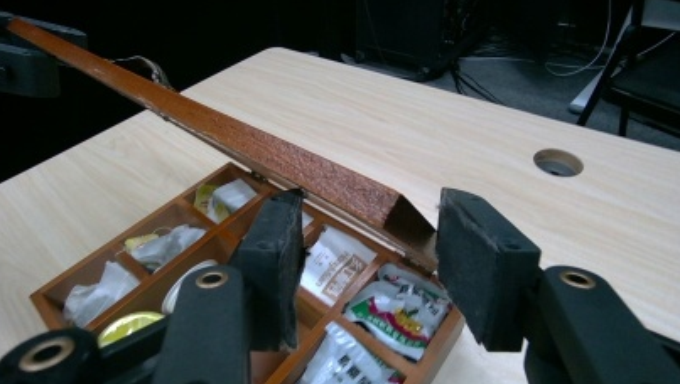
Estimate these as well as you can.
Pixel 356,105 sits 53 cm from the camera.
The scene depth at pixel 88,191 is 44 cm.
The estimated depth of pixel 562,48 from the camera is 191 cm.
The z-distance from the camera to pixel 385,339 is 23 cm.
